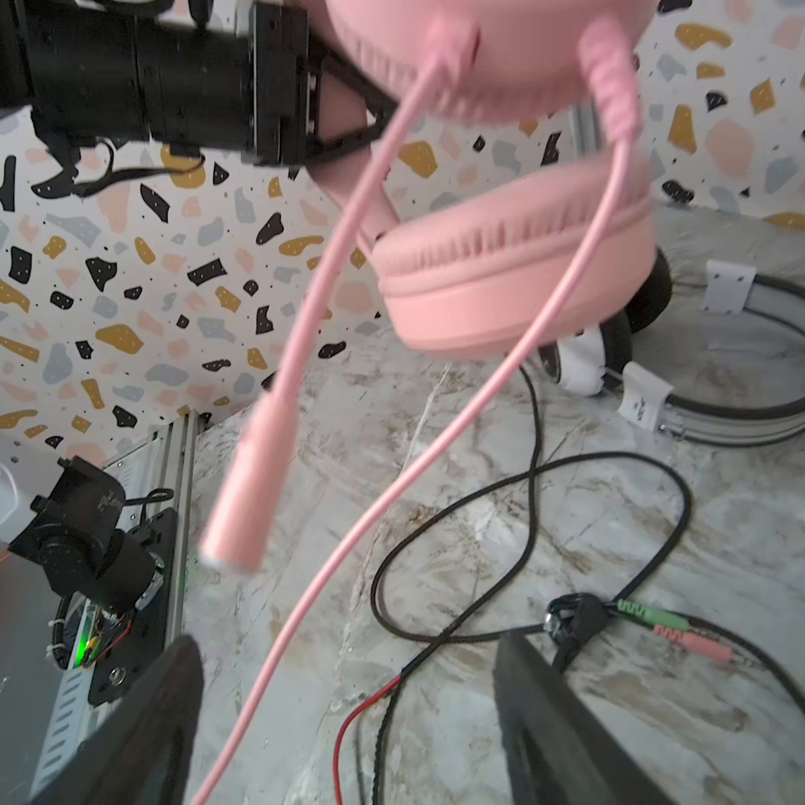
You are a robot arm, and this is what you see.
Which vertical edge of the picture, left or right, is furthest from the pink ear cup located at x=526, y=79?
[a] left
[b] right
[a] left
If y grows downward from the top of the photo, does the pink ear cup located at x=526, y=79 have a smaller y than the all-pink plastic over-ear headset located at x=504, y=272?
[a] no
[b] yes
[b] yes
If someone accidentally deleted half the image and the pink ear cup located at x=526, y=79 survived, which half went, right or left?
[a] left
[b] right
[a] left
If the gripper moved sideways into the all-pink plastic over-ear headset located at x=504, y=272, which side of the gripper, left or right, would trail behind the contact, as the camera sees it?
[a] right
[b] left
[b] left
